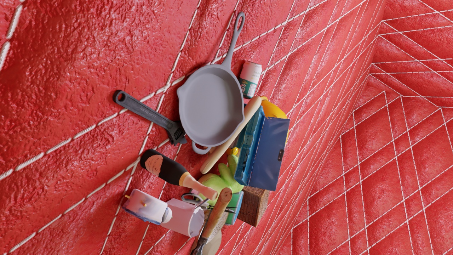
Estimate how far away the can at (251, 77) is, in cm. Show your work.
Edge pixels: (256, 63), (244, 97)
Physical size: about 10.3 cm
Size in pixels = sqrt((256 - 244)^2 + (97 - 63)^2) = 36 px
Focal length: about 320 px
Distance = focal length * physical size / size in pixels = 320 * 10.3 / 36 = 91.6 cm
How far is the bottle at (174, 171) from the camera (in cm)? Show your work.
Edge pixels: (142, 155), (217, 196)
Physical size: about 17.7 cm
Size in pixels = sqrt((217 - 142)^2 + (196 - 155)^2) = 85 px
Distance = focal length * physical size / size in pixels = 320 * 17.7 / 85 = 66.6 cm
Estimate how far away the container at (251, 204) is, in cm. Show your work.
Edge pixels: (256, 187), (250, 224)
Physical size: about 14.5 cm
Size in pixels = sqrt((256 - 250)^2 + (224 - 187)^2) = 37 px
Distance = focal length * physical size / size in pixels = 320 * 14.5 / 37 = 125.4 cm
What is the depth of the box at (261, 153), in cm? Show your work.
Edge pixels: (261, 105), (245, 185)
Physical size: about 23.4 cm
Size in pixels = sqrt((261 - 245)^2 + (185 - 105)^2) = 82 px
Distance = focal length * physical size / size in pixels = 320 * 23.4 / 82 = 91.3 cm
